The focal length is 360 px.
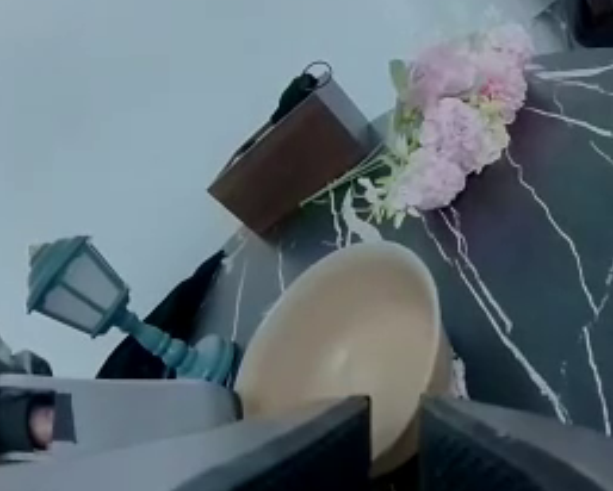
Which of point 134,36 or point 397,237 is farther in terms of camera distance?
point 134,36

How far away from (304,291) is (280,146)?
284 millimetres

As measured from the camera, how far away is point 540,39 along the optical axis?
2.919 feet

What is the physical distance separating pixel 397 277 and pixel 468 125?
122mm

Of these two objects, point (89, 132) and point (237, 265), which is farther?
point (89, 132)

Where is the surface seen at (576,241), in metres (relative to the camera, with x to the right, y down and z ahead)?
(0.125, 0.000, 0.138)

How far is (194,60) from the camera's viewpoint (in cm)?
61.1

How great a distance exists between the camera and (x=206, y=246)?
646 mm

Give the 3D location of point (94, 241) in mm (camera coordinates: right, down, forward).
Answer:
(-345, -3, 570)

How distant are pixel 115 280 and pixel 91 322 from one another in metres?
0.039

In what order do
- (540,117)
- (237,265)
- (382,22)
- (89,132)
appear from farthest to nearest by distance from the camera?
1. (382,22)
2. (89,132)
3. (237,265)
4. (540,117)

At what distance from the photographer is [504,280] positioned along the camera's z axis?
6.28 inches

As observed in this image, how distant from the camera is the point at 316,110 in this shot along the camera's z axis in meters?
0.393

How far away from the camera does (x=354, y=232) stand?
1.028ft

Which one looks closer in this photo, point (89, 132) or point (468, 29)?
point (468, 29)

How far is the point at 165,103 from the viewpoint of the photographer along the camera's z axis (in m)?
0.600

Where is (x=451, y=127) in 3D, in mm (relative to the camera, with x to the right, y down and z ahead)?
(90, -75, 205)

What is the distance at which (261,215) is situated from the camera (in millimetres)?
492

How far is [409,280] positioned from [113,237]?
56.4 cm

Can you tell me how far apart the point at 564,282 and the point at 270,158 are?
366 mm

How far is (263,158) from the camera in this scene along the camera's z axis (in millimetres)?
441

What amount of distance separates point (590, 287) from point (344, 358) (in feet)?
0.394

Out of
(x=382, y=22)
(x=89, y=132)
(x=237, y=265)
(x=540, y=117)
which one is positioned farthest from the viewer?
(x=382, y=22)
